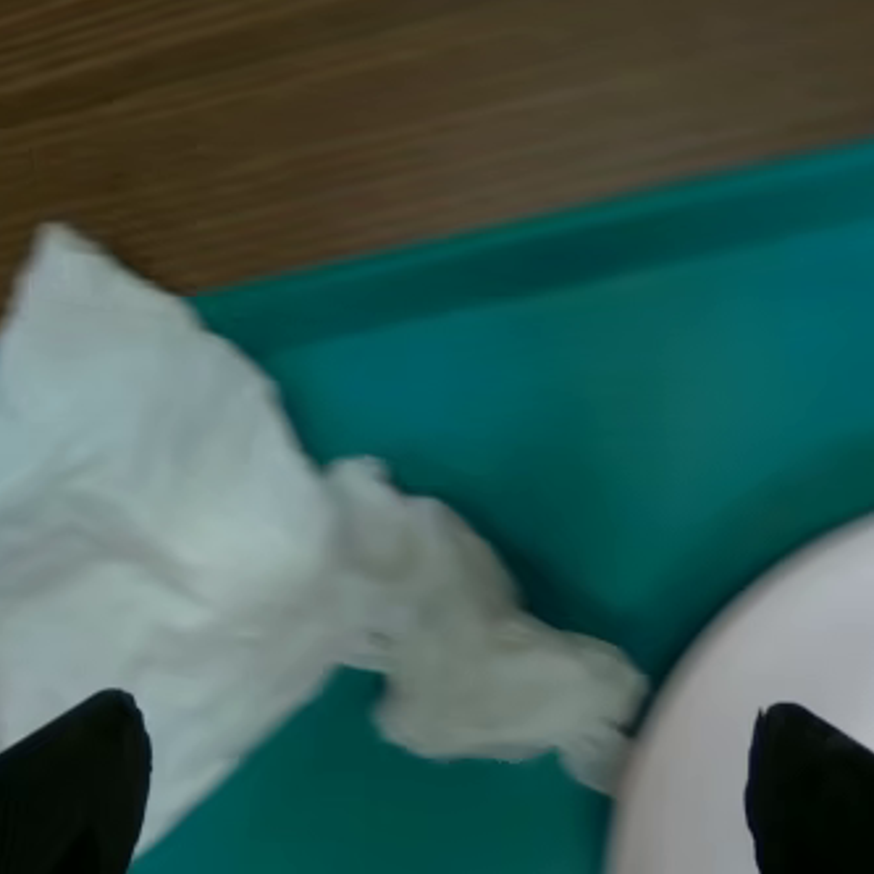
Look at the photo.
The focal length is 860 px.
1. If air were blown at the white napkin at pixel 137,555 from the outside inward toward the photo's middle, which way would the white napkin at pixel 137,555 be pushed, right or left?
Right
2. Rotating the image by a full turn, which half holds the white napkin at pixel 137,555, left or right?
Left
